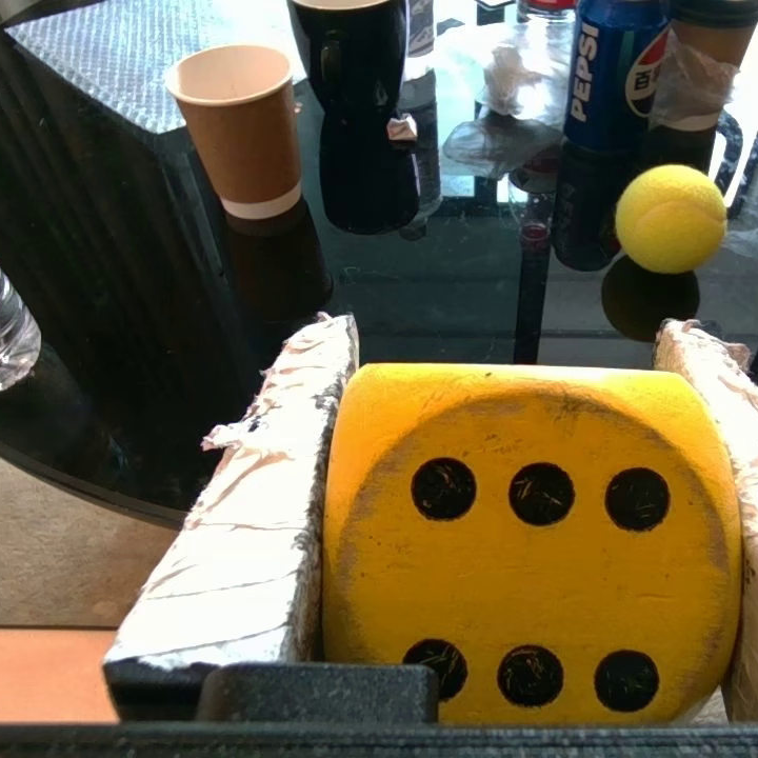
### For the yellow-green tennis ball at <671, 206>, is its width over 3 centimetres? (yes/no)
yes

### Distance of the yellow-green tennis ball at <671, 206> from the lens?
about 39.5 centimetres

